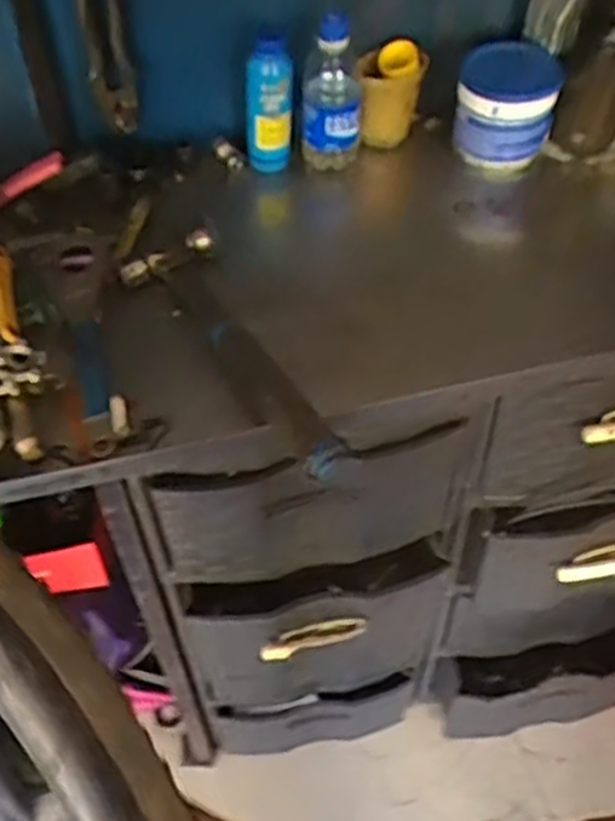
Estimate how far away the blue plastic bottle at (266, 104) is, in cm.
94.0
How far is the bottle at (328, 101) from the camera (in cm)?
93.6
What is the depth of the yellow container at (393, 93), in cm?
98.9
